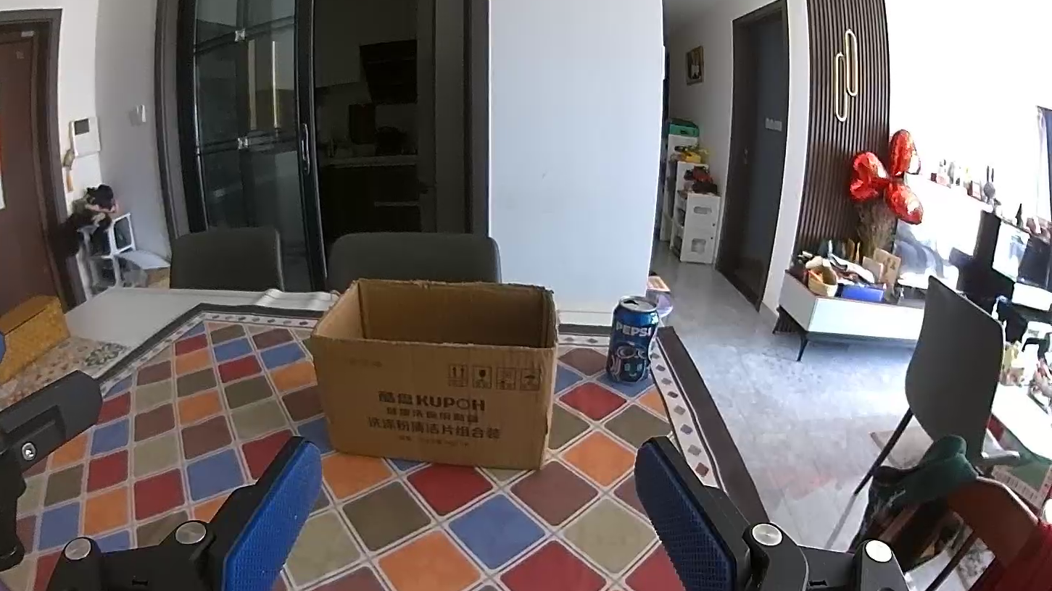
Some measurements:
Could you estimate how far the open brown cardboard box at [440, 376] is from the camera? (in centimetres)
The depth is 39.9 cm.
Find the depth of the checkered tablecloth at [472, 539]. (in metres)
The depth is 0.363 m.
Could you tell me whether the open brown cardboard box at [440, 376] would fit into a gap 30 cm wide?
Yes
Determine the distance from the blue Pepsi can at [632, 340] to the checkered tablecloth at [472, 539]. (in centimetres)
Close to 32.9 cm.
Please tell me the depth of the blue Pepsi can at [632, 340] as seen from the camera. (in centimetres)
It's about 55.7 cm away.
